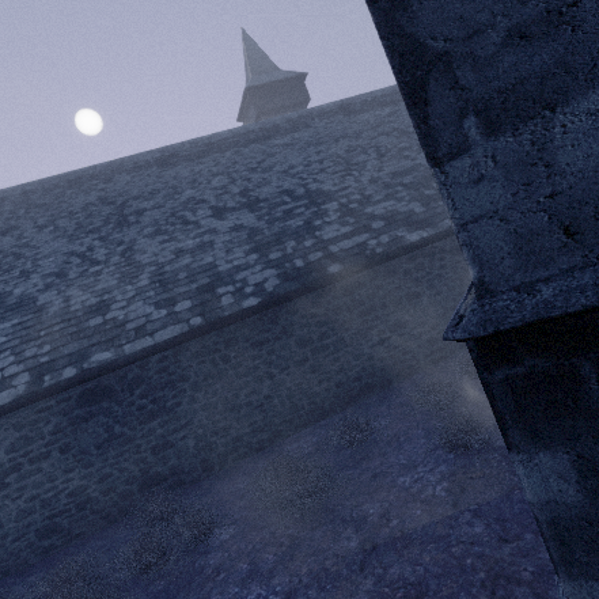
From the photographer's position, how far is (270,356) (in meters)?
9.33

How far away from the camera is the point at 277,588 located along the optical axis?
478 cm

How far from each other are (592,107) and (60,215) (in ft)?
45.1

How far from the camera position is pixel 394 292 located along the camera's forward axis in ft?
33.0

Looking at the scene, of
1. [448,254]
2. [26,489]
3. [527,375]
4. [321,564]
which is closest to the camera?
[527,375]

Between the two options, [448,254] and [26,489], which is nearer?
[26,489]

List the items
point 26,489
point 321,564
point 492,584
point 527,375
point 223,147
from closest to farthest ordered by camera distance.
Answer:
point 527,375
point 492,584
point 321,564
point 26,489
point 223,147

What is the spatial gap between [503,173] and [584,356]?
0.94 metres

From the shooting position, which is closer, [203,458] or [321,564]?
[321,564]

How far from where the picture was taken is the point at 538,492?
2235 millimetres

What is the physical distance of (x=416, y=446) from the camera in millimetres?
6666

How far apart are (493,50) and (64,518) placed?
9730 mm

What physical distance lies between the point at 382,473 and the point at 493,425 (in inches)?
67.8

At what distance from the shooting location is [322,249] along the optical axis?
1026 cm

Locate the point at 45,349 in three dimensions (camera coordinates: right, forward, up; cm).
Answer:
(-502, 890, -99)

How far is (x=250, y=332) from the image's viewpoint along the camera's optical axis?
364 inches

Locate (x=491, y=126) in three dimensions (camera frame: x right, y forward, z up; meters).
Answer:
(0.92, 2.03, 0.83)

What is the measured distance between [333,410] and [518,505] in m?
5.34

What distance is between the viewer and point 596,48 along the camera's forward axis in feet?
5.77

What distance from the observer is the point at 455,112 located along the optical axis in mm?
2089

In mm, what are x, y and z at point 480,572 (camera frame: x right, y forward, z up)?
(1631, 3868, -2450)

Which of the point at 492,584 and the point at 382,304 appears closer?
the point at 492,584

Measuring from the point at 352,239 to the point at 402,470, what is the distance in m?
5.76
